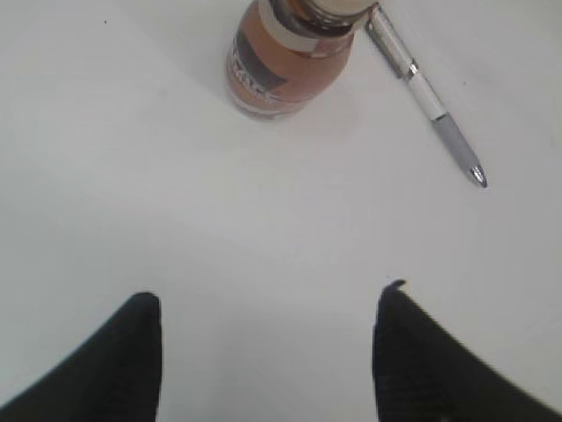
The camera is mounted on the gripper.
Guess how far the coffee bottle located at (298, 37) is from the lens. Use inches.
About 9.2 inches.

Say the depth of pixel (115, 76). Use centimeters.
About 33.5 centimeters.

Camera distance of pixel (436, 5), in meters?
About 0.378 meters.

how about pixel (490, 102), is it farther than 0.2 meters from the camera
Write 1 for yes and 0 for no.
1

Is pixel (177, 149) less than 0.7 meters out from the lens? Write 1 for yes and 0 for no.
1

